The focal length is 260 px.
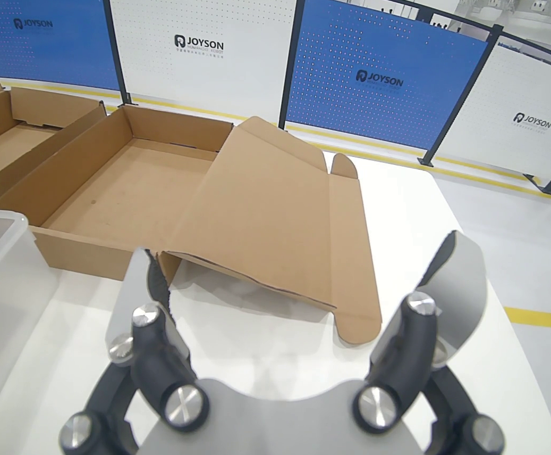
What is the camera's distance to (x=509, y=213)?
2005 millimetres

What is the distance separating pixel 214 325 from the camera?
0.921 feet

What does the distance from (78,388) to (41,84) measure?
11.326 ft

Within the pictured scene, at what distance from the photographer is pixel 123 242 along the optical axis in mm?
340

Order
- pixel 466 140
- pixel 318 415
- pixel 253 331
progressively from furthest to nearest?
1. pixel 466 140
2. pixel 253 331
3. pixel 318 415

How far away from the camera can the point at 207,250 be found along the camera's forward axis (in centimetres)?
27.3

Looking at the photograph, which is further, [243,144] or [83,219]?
[243,144]

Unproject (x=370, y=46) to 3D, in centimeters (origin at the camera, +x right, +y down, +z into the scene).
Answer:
(73.5, -140.6, 193.3)

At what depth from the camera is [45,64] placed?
7.521 feet

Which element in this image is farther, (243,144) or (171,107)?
(171,107)

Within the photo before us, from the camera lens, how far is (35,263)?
249 millimetres

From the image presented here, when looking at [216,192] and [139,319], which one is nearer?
[139,319]

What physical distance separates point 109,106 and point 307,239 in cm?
278.4

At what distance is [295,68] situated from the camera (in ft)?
6.961

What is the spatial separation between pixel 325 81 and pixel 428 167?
1258 millimetres

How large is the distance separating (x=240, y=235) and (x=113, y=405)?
9.48 inches

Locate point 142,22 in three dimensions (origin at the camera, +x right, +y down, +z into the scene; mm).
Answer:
(-1066, -1639, 2002)

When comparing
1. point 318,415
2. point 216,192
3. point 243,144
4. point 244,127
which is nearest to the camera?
point 318,415

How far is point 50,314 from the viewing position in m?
0.265

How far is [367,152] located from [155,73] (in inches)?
81.04

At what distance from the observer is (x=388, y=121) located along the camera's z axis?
2.314 metres

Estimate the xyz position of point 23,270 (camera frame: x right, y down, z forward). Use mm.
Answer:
(-237, 40, 230)

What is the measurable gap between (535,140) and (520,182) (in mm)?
473
